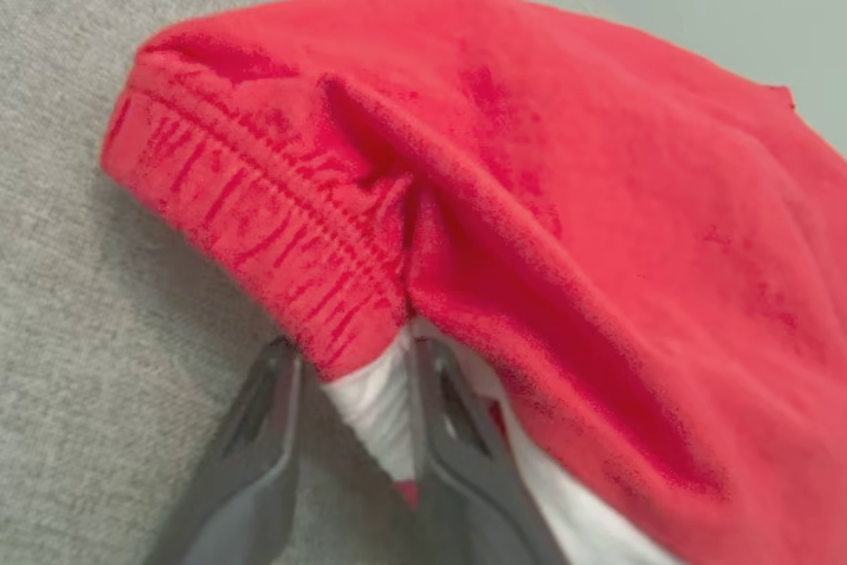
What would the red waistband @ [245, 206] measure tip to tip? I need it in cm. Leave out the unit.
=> 5.6
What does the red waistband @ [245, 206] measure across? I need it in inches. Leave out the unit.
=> 0.8
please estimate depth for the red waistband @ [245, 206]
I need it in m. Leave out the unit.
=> 0.101
